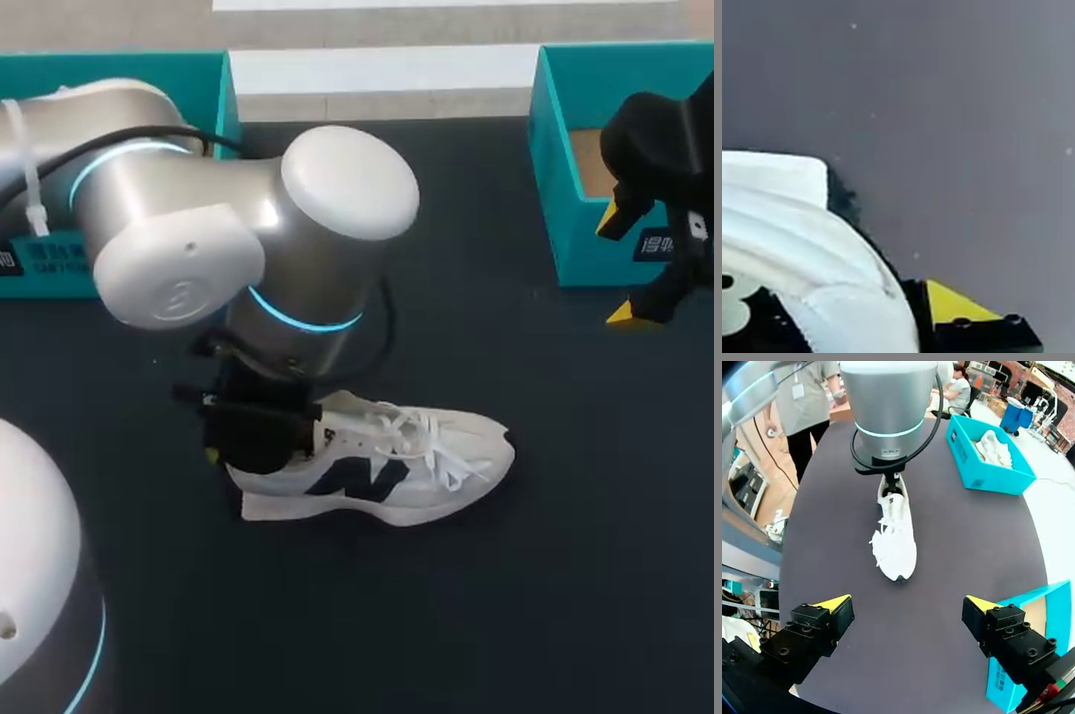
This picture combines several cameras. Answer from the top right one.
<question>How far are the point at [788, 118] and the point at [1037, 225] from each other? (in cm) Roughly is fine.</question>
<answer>15 cm</answer>
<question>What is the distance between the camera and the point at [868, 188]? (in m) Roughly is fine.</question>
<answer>0.16 m</answer>
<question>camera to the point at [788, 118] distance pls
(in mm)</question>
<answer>148 mm</answer>
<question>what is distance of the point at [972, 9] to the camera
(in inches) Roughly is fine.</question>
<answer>7 in</answer>
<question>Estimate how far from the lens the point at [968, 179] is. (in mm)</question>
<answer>181 mm</answer>
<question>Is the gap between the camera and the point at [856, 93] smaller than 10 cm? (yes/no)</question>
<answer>No</answer>
